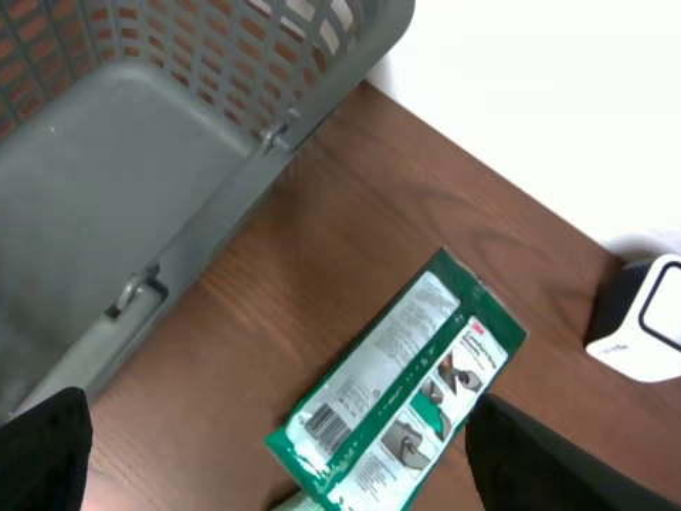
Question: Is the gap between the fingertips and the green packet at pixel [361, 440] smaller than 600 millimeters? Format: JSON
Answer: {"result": true}

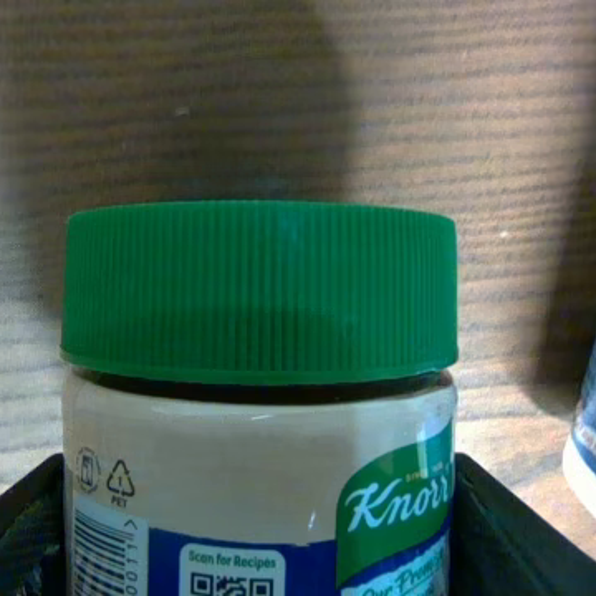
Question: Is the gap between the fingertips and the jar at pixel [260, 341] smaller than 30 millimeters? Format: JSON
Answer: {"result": false}

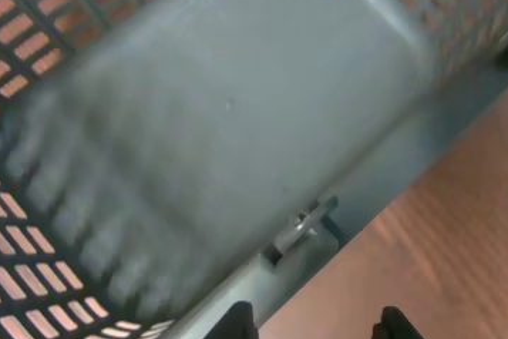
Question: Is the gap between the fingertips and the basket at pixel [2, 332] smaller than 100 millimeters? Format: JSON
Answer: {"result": false}

